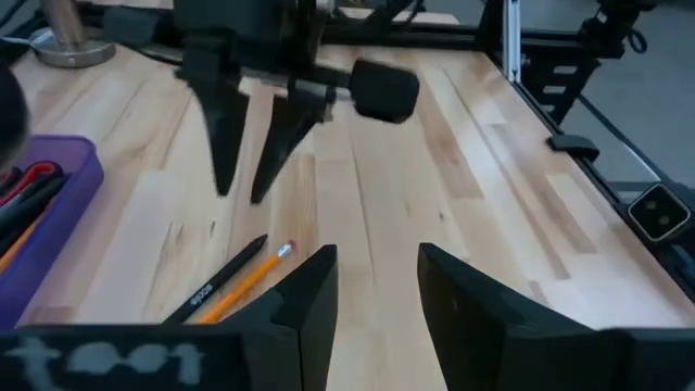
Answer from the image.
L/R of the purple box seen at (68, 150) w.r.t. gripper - Left.
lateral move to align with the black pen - Left by 12 centimetres.
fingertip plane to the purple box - 22 centimetres.
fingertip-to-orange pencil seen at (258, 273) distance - 19 centimetres.
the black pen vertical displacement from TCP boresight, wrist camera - Down by 10 centimetres.
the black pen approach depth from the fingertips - 12 centimetres.
